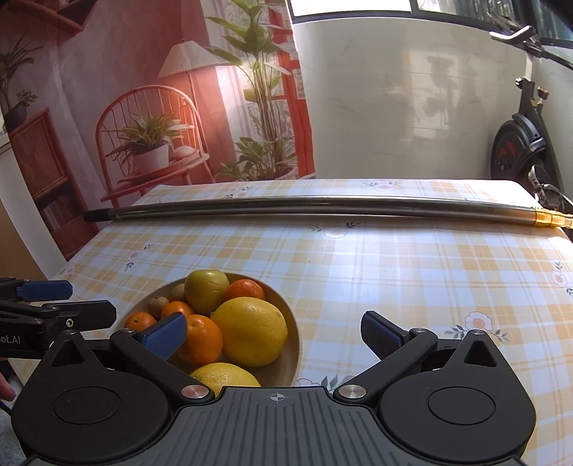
Of the spot at pixel [366, 88] and the spot at pixel [303, 296], the shallower in depth is the spot at pixel [303, 296].
The distance of the spot at pixel [366, 88] from the spot at pixel [303, 296] is about 1297 mm.
From the lens, the spot at pixel [348, 219] is about 379 mm away.
From the camera's viewpoint, the closer of the spot at pixel [377, 97] and the spot at pixel [252, 353] is the spot at pixel [252, 353].
The distance between the camera and the spot at pixel [255, 131] comes out to 1059 mm.
The distance of the spot at pixel [443, 87] from the spot at pixel [348, 219] is about 1253 mm.
Relative to the camera, the spot at pixel [443, 87] sits at a depth of 976 mm.
The direct distance between the spot at pixel [252, 353] and the spot at pixel [255, 131] works out to 1050 mm.
